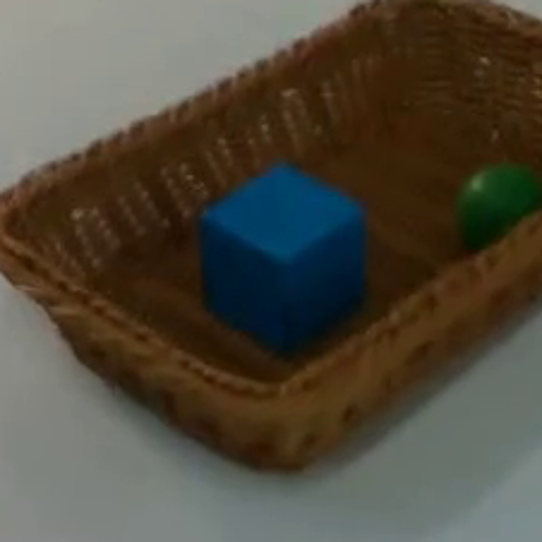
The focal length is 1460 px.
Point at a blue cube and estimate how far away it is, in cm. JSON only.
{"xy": [286, 241], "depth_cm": 58.1}
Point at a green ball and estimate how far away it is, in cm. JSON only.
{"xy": [504, 193], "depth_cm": 63.1}
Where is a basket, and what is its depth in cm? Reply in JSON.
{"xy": [423, 89], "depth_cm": 74.4}
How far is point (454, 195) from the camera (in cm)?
69.4
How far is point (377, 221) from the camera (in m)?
0.680
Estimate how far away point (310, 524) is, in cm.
56.2
